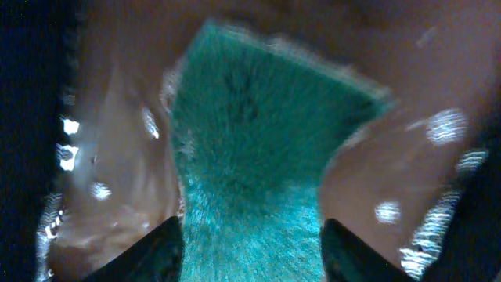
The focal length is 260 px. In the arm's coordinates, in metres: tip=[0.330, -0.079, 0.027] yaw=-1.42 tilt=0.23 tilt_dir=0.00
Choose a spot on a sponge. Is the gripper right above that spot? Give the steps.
Sponge: at (250, 149)
Where the gripper would land: (249, 215)
Offset right in the picture ≈ 0.000 m
Offset up in the picture ≈ 0.028 m
Picture right, in the arm's axes = (cos(yaw), sin(yaw)) = (cos(-1.42), sin(-1.42)) = (0.150, -0.989)
Picture up, in the arm's axes = (-sin(yaw), cos(yaw)) = (0.989, 0.150)
Move = offset right × picture right + offset up × picture up = 0.000 × (0.150, -0.989) + 0.028 × (0.989, 0.150) = (0.028, 0.004) m
New position = tip + move = (0.330, -0.079) + (0.028, 0.004) = (0.358, -0.075) m
Length of the move = √(0.028² + 0.004²) = 0.028 m
Lined up (within 0.02 m)? 0.028 ≥ 0.02, so no
